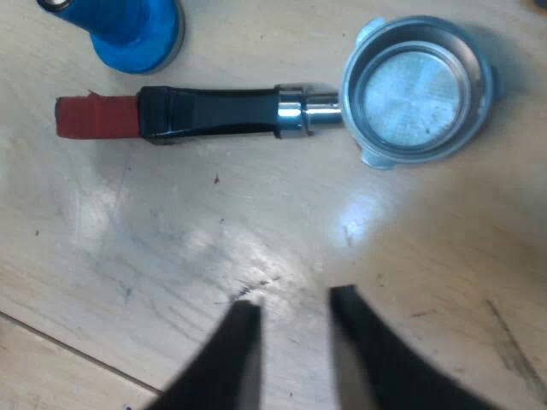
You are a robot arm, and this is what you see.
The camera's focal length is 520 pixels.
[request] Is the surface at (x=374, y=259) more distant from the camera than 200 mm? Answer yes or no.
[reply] yes
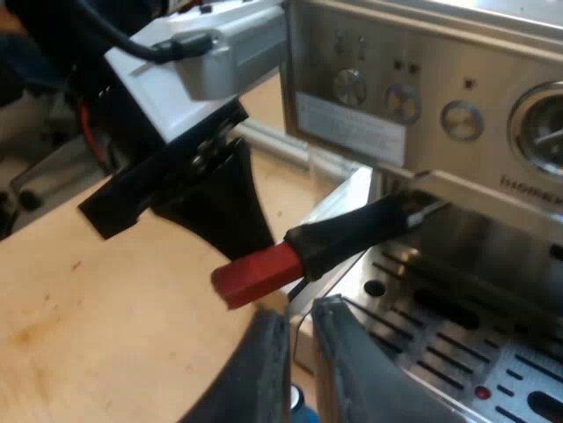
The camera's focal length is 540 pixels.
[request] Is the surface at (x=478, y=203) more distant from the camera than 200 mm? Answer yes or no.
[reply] yes
